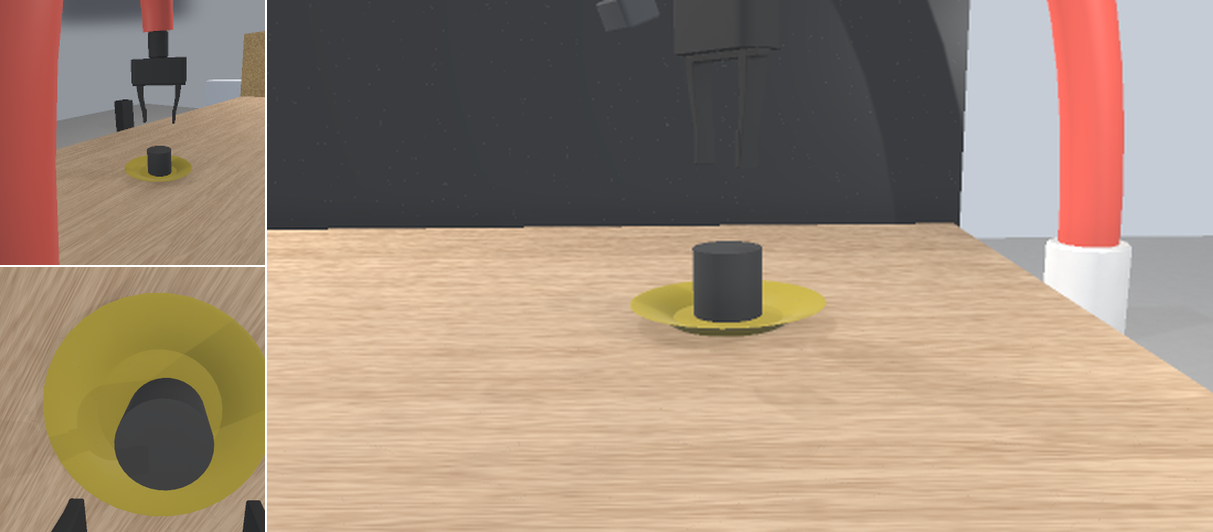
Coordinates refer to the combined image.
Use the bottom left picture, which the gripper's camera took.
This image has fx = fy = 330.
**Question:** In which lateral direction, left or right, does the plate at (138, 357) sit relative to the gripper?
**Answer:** Left, I think.

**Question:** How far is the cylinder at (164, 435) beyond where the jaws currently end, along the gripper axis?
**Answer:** The cylinder at (164, 435) is 6.9 centimetres ahead.

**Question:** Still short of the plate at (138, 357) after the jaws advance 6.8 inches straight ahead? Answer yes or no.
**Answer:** no

